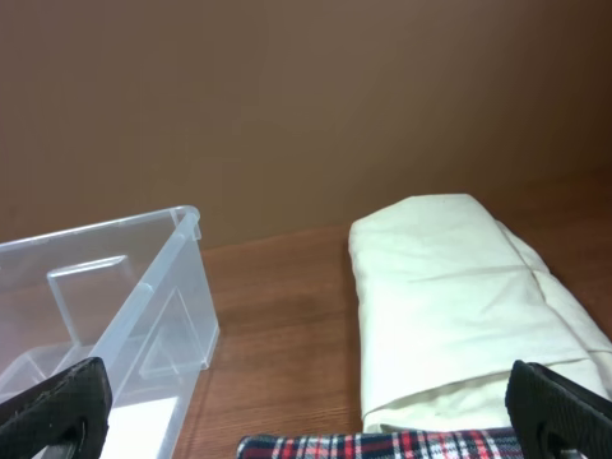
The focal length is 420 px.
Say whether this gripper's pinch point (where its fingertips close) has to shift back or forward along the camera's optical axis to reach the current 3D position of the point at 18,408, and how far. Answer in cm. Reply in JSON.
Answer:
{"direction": "back", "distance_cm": 2.6}

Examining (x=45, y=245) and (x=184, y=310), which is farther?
(x=45, y=245)

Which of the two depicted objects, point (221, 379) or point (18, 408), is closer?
point (18, 408)

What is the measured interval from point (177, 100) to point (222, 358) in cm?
34.0

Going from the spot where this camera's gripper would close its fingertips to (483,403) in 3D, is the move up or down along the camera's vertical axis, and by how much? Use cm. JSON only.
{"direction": "down", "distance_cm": 7.8}

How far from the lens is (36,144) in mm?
573

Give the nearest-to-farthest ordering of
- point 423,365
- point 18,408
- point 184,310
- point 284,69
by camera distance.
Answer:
1. point 18,408
2. point 423,365
3. point 184,310
4. point 284,69

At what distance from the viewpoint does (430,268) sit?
39.3cm

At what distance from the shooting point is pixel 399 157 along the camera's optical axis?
23.23 inches

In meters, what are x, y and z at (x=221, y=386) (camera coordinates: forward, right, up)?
(0.373, -0.076, -0.141)

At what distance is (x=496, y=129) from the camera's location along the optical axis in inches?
22.56

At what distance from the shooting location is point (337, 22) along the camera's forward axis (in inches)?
19.96

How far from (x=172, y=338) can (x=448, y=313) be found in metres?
0.23

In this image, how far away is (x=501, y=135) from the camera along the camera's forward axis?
1.893 feet

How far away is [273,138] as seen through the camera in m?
0.57

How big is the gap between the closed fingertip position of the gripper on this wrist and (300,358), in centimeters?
30.0

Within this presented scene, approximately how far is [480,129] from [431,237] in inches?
8.92

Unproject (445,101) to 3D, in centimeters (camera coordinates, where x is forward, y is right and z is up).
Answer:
(55.4, 19.0, 17.4)

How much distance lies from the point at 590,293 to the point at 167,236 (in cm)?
41.3

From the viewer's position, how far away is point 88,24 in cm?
50.4

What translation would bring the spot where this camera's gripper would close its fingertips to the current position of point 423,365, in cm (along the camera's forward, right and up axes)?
(19.7, 8.1, -6.2)

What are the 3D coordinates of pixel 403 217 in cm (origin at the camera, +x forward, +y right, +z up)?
(49.9, 11.9, 1.5)

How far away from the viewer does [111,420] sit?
360 mm

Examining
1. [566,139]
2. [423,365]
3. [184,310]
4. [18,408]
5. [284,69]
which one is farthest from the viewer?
[566,139]

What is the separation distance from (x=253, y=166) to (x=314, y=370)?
32.3 centimetres

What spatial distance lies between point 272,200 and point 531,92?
0.39m

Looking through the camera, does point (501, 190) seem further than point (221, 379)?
Yes
